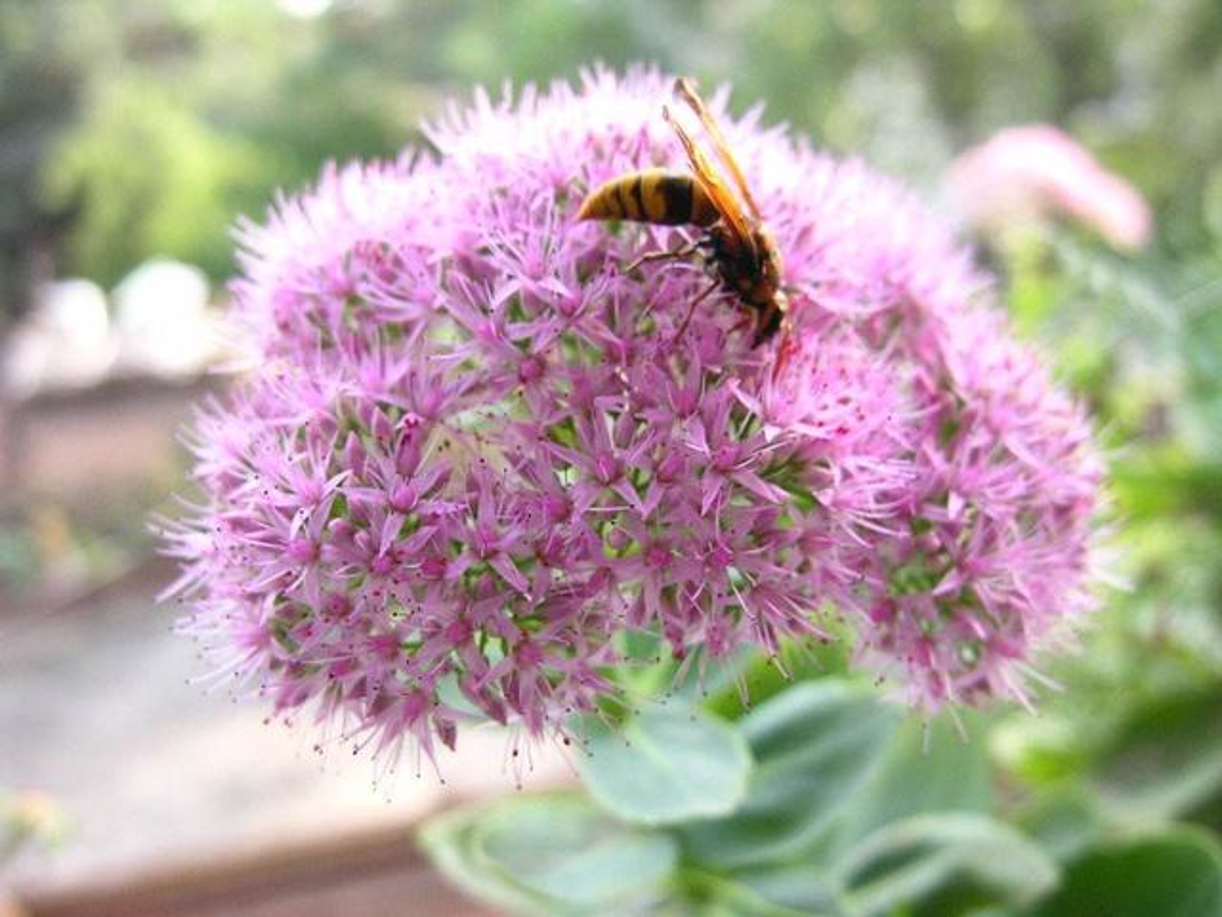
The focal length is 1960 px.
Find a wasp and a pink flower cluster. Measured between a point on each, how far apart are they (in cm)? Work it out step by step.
Wasp: at (705, 211), depth ≈ 15.8 cm
Pink flower cluster: at (611, 438), depth ≈ 15.3 cm
Offset in the image plane ≈ 2.0 cm
Depth offset = 15.8 - 15.3 = 0.5 cm
Straight-line distance = √(offset in the image plane² + depth offset²) = √(2.0² + 0.5²) = 2.1 cm
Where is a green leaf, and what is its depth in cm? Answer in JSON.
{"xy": [797, 772], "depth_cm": 20.2}
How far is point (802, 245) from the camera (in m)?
0.171
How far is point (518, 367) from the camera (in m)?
0.159
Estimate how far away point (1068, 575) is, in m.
0.172
